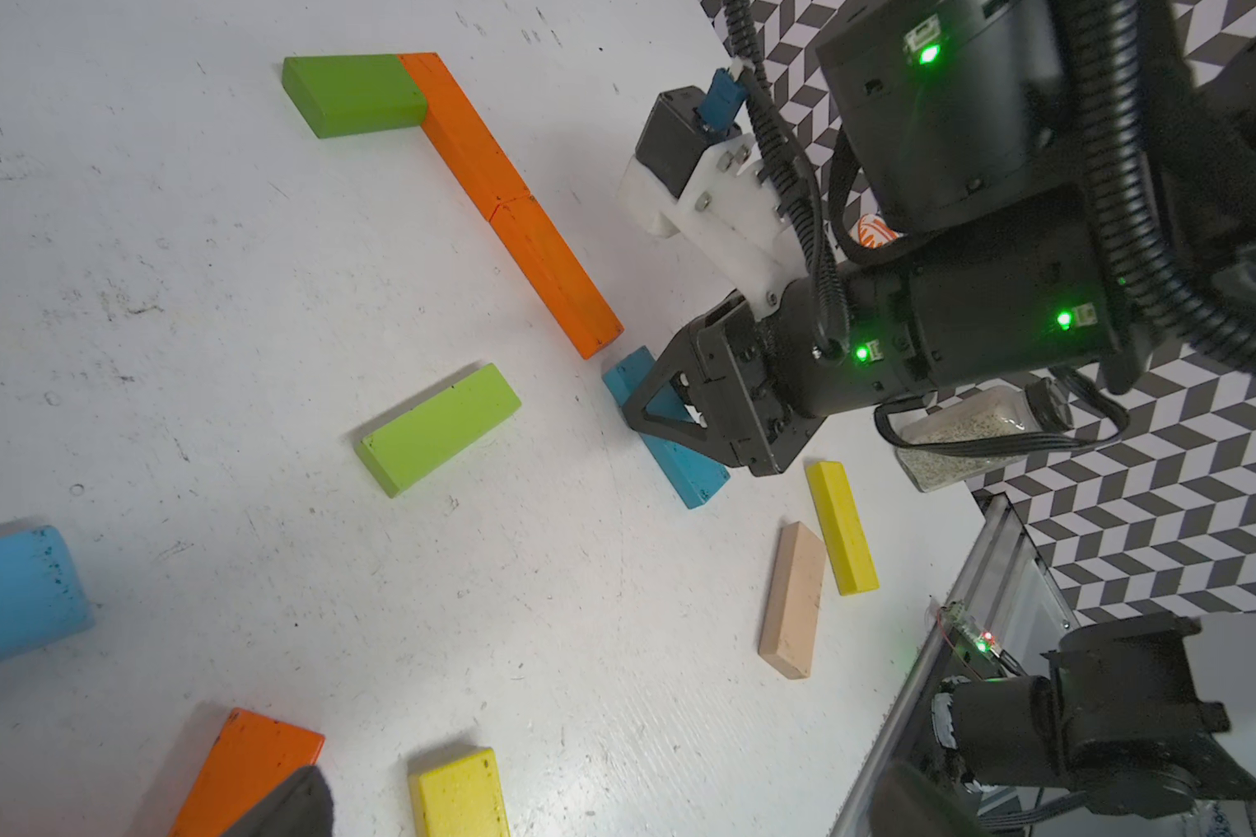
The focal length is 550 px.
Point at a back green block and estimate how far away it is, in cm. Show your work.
Pixel: (352, 93)
Edges: (290, 98), (421, 93)
Size in pixels = sqrt((421 - 290)**2 + (98 - 93)**2) = 131 px
Real size ~ 6.6 cm
Distance = focal length * real size / size in pixels = 550 * 6.6 / 131 = 27.7 cm
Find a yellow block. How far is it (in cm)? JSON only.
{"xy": [461, 820], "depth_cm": 19.2}
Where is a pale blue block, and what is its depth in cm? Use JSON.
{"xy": [16, 581], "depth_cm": 15.0}
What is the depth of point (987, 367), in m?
0.19
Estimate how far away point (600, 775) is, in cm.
24.0
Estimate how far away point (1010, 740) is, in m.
0.33
